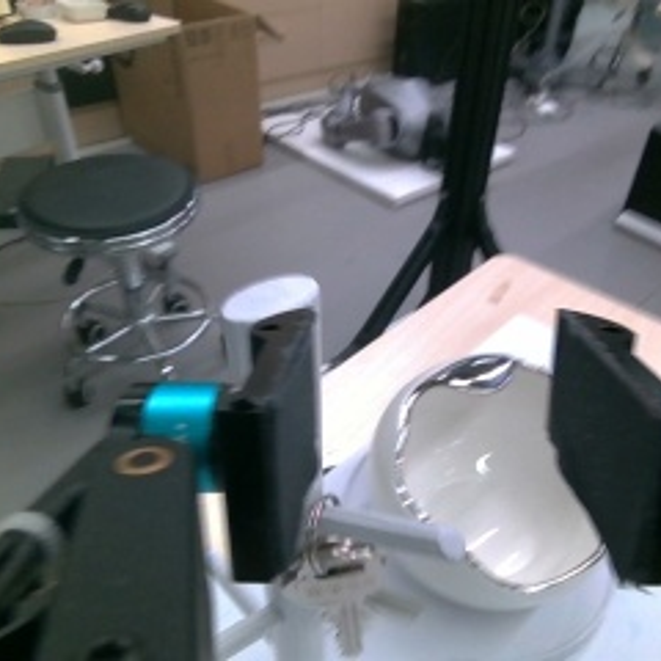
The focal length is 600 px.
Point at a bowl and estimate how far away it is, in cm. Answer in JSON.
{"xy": [464, 469], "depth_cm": 35.4}
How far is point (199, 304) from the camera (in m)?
1.412
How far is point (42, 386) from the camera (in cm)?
132.1
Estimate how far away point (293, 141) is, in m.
2.403
